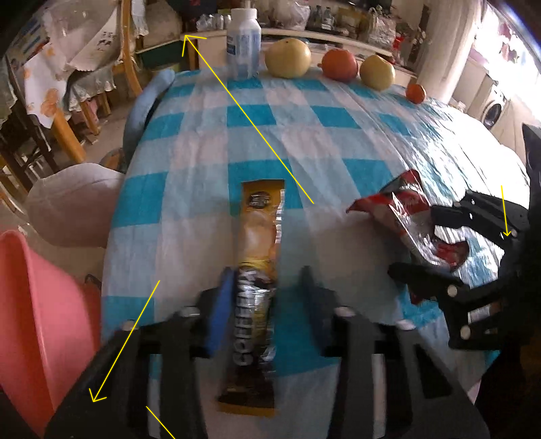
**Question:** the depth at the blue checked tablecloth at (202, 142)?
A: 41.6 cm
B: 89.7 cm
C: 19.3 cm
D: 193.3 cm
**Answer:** C: 19.3 cm

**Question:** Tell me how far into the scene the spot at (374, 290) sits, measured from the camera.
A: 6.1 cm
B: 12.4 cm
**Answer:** B: 12.4 cm

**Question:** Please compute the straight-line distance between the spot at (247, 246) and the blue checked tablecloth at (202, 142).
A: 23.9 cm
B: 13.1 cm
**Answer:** B: 13.1 cm

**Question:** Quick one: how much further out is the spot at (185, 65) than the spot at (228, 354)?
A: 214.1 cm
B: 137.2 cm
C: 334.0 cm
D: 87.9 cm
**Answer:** D: 87.9 cm

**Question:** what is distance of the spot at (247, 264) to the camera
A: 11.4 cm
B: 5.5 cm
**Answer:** A: 11.4 cm

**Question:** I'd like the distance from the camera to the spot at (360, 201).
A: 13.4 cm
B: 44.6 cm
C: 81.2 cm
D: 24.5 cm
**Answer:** A: 13.4 cm

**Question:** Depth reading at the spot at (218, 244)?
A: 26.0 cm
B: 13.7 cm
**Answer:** B: 13.7 cm

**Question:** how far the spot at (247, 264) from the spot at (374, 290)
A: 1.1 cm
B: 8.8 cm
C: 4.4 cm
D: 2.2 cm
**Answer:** B: 8.8 cm

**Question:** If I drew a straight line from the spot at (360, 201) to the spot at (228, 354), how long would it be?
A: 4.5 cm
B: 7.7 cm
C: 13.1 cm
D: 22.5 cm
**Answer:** C: 13.1 cm

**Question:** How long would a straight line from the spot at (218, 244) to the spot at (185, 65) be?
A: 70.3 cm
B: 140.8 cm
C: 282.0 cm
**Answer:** B: 140.8 cm

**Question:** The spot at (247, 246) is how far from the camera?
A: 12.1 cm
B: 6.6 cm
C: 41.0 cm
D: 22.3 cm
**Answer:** A: 12.1 cm

